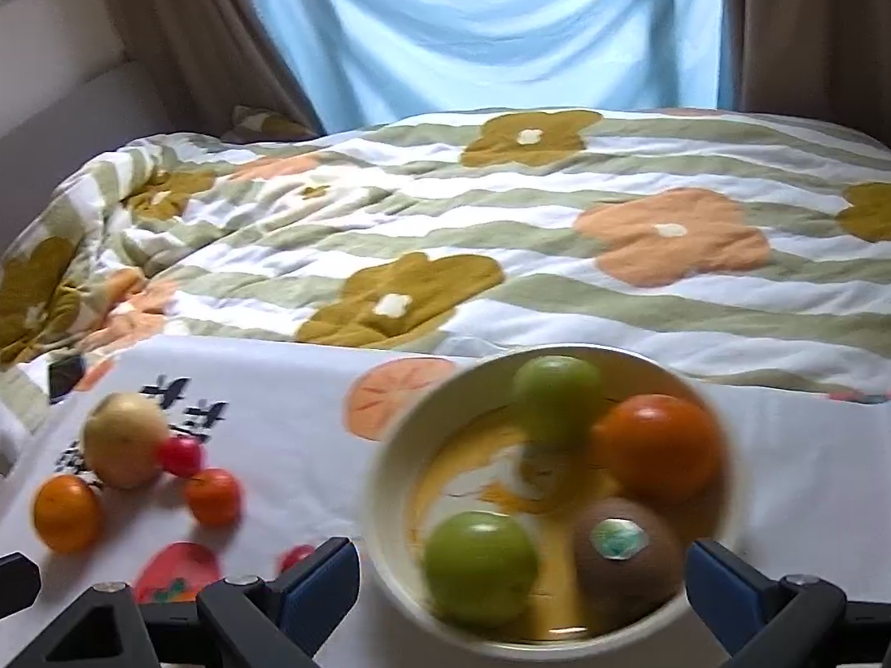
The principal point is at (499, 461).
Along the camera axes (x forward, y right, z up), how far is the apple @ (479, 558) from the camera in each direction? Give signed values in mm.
(256, -16, -67)

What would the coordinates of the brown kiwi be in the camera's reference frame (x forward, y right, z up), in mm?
(259, 47, -63)

